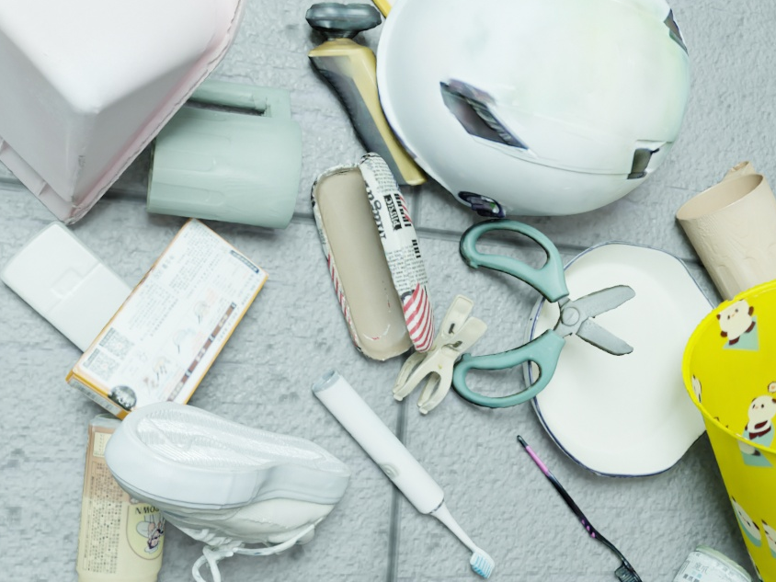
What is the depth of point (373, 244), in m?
0.626
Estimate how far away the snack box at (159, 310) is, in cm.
60.6
